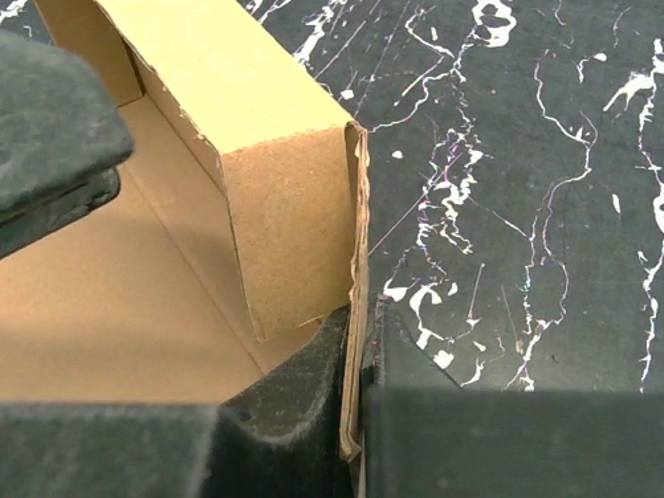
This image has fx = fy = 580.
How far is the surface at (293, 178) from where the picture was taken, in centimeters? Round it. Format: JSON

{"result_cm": 11}

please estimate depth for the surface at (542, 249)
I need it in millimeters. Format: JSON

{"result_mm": 237}

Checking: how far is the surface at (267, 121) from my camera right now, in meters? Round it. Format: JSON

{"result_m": 0.11}

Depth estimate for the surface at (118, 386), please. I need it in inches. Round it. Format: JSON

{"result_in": 9}

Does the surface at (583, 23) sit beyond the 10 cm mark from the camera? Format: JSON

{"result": true}

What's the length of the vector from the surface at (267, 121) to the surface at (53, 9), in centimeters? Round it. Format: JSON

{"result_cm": 19}

